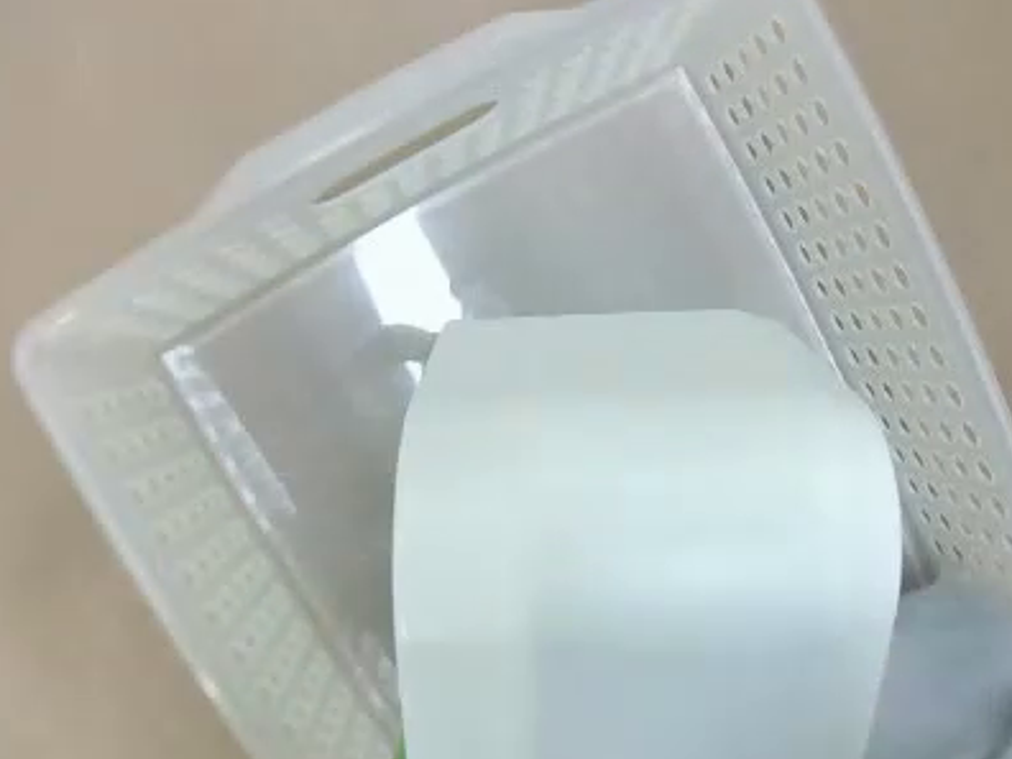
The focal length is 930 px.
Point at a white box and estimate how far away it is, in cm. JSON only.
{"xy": [645, 560], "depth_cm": 7.4}
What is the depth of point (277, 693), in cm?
23.5
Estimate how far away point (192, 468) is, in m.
0.258
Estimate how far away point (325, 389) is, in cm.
27.9
